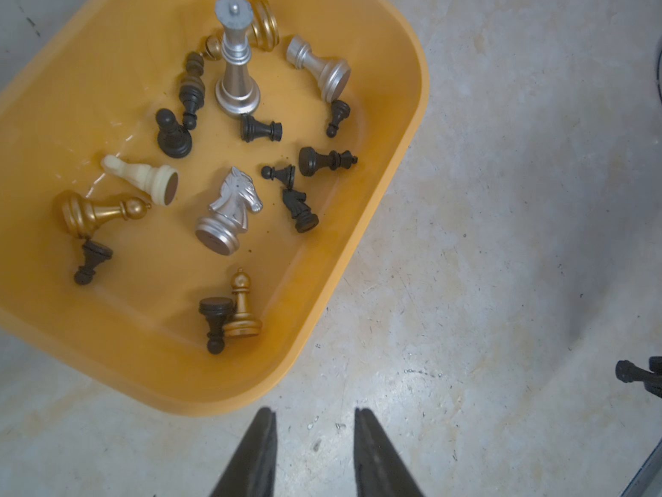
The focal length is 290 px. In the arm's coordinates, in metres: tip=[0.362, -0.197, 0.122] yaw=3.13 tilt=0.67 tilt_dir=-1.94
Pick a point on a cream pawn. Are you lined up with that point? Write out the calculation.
Cream pawn: at (140, 175)
Where the gripper would land if it went straight down: (279, 378)
Error right in the picture ≈ -0.077 m
Error up in the picture ≈ 0.103 m
Picture right, in the arm's axes = (cos(yaw), sin(yaw)) = (cos(3.13), sin(3.13)) = (-1.000, 0.012)
Picture up, in the arm's axes = (-sin(yaw), cos(yaw)) = (-0.012, -1.000)
Move = error right × picture right + error up × picture up = -0.077 × (-1.000, 0.012) + 0.103 × (-0.012, -1.000) = (0.076, -0.104) m
Goal = tip + move = (0.362, -0.197) + (0.076, -0.104) = (0.438, -0.301) m
Length of the move = √(0.076² + (-0.104)²) = 0.129 m
Lined up (within 0.02 m)? 0.129 ≥ 0.02, so no
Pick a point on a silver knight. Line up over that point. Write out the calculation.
Silver knight: at (232, 207)
Where the gripper would land if it went straight down: (279, 378)
Error right in the picture ≈ -0.024 m
Error up in the picture ≈ 0.090 m
Picture right, in the arm's axes = (cos(yaw), sin(yaw)) = (cos(3.13), sin(3.13)) = (-1.000, 0.012)
Picture up, in the arm's axes = (-sin(yaw), cos(yaw)) = (-0.012, -1.000)
Move = error right × picture right + error up × picture up = -0.024 × (-1.000, 0.012) + 0.090 × (-0.012, -1.000) = (0.023, -0.090) m
Goal = tip + move = (0.362, -0.197) + (0.023, -0.090) = (0.385, -0.287) m
Length of the move = √(0.023² + (-0.090)²) = 0.093 m
Lined up to begin with (within 0.02 m)? 0.093 ≥ 0.02, so no
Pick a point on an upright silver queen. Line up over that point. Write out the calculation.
Upright silver queen: at (237, 56)
Where the gripper would land if it went straight down: (279, 378)
Error right in the picture ≈ -0.024 m
Error up in the picture ≈ 0.164 m
Picture right, in the arm's axes = (cos(yaw), sin(yaw)) = (cos(3.13), sin(3.13)) = (-1.000, 0.012)
Picture up, in the arm's axes = (-sin(yaw), cos(yaw)) = (-0.012, -1.000)
Move = error right × picture right + error up × picture up = -0.024 × (-1.000, 0.012) + 0.164 × (-0.012, -1.000) = (0.022, -0.164) m
Goal = tip + move = (0.362, -0.197) + (0.022, -0.164) = (0.384, -0.361) m
Length of the move = √(0.022² + (-0.164)²) = 0.165 m
Lined up to begin with (within 0.02 m)? 0.165 ≥ 0.02, so no
